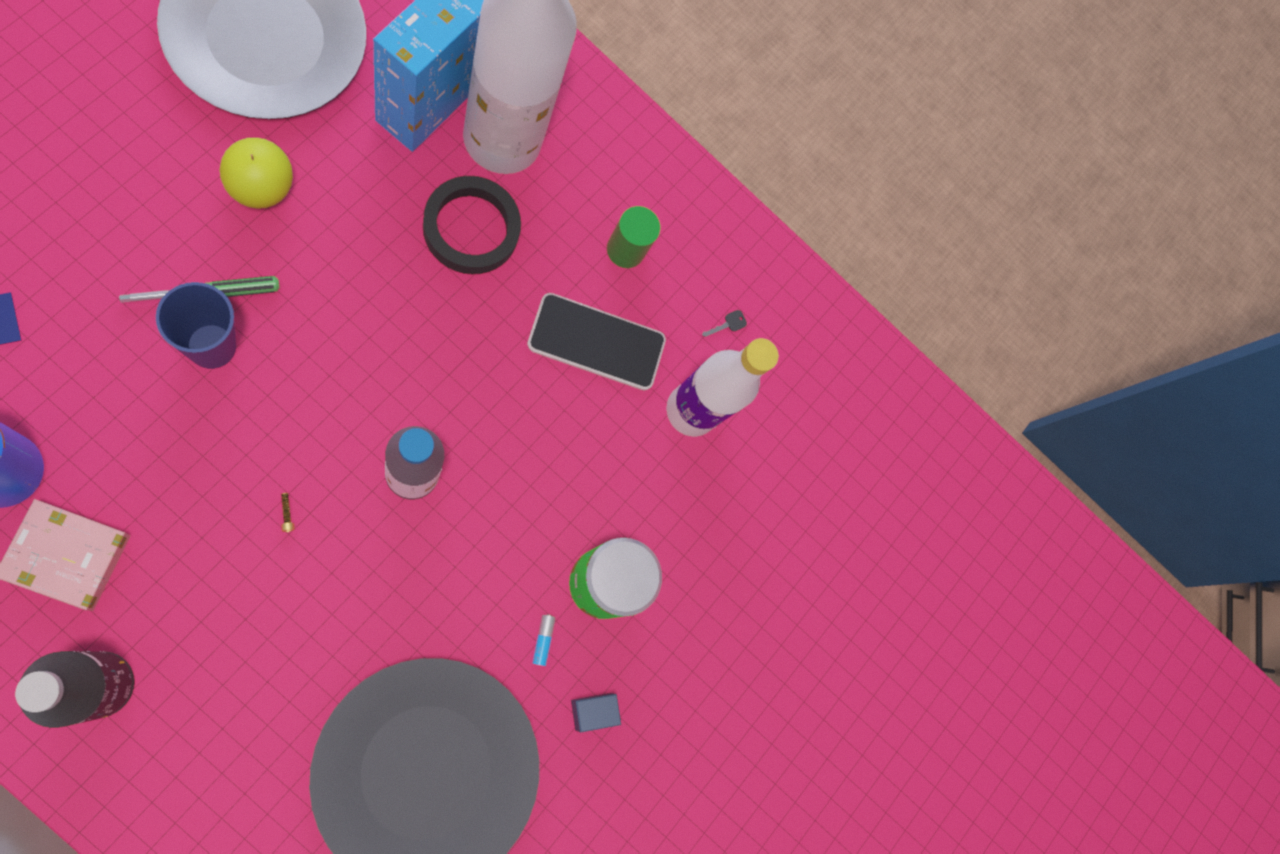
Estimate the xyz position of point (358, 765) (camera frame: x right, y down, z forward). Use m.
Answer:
(-0.271, 0.325, 1.033)

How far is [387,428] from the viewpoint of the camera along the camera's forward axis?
3.638ft

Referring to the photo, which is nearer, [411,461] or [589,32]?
[411,461]

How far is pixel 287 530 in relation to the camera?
1.056 metres

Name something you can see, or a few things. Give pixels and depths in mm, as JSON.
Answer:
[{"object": "cylinder", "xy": [633, 237], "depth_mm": 1137}, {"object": "cup", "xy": [198, 323], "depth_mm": 1072}]

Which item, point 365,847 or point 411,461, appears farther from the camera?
point 365,847

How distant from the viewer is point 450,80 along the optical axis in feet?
3.641

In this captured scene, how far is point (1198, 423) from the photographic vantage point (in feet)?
5.676

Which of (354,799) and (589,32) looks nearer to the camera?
(354,799)

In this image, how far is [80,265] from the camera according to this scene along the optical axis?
1.073 meters

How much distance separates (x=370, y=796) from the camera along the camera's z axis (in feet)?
3.382

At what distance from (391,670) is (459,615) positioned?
0.087 metres

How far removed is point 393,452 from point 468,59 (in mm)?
427

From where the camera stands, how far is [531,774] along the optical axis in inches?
41.49

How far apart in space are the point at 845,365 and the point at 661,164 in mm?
315

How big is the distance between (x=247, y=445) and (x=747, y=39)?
1.463 meters

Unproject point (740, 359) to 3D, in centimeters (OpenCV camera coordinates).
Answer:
(9.2, -6.2, 98.4)

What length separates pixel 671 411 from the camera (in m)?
1.164
